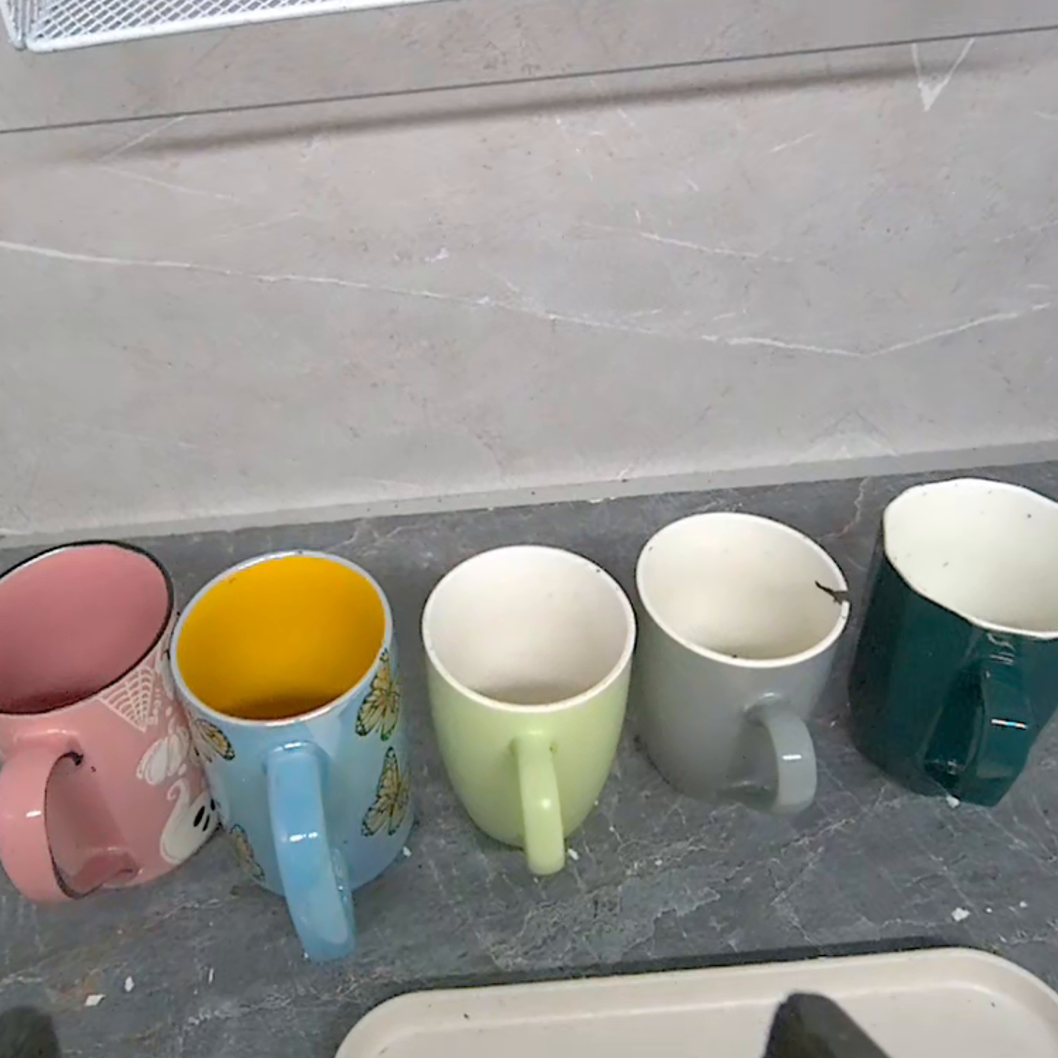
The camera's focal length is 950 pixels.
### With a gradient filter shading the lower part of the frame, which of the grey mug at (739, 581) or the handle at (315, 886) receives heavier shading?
The handle.

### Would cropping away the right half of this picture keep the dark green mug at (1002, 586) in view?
No.

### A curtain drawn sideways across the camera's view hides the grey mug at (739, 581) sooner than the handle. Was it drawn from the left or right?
Right.

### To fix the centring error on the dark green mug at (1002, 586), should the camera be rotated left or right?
Right.

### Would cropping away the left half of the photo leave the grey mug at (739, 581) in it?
Yes.

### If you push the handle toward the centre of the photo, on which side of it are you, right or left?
Left.

